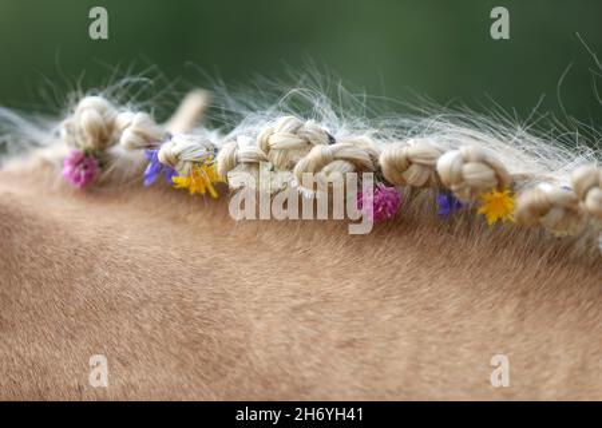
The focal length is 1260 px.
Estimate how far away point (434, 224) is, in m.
0.75
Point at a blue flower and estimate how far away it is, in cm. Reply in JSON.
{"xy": [157, 167], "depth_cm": 82.8}
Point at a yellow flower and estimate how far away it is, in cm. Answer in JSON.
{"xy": [199, 179], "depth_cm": 79.6}
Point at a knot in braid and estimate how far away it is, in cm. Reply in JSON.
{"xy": [337, 159], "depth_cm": 74.5}
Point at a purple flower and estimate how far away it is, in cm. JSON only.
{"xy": [383, 202], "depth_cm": 74.4}
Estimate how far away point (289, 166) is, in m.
0.76
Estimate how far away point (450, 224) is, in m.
0.74
